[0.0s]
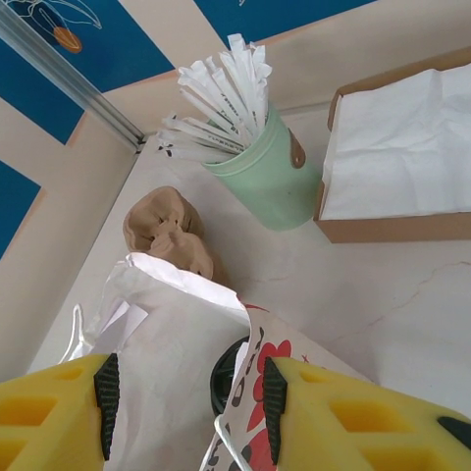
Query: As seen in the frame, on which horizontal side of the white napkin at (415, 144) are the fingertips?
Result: left
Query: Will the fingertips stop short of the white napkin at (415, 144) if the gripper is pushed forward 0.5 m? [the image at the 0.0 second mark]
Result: no
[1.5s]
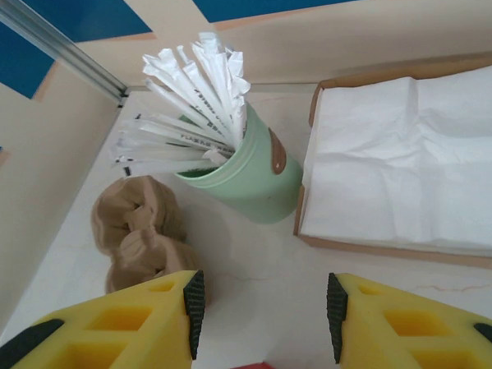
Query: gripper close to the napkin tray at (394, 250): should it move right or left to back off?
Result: left
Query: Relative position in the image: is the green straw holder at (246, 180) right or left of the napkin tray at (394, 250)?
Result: left
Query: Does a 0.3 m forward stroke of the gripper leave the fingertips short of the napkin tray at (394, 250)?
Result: no
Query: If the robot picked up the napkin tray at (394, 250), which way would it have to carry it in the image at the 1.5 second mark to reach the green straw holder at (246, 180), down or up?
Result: up
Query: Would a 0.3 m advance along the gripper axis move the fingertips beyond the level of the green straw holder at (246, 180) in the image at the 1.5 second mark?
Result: yes
